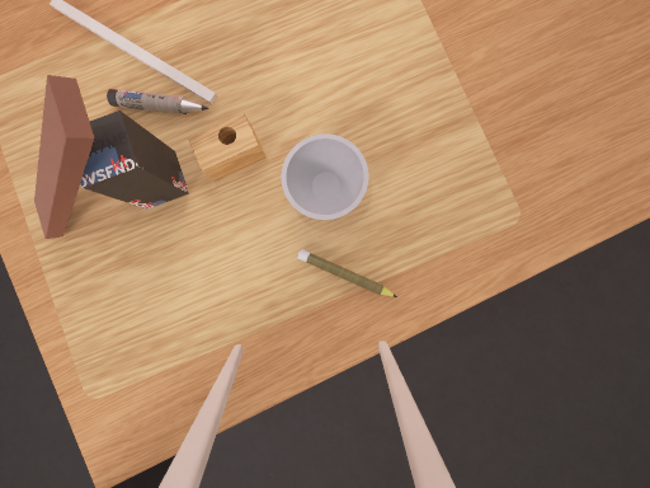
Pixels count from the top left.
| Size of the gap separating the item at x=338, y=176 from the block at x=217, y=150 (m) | 0.03 metres |
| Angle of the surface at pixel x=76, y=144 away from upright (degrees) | 0° |
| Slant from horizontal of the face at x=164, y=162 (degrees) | 90° |
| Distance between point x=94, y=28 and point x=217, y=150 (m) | 0.23 metres |
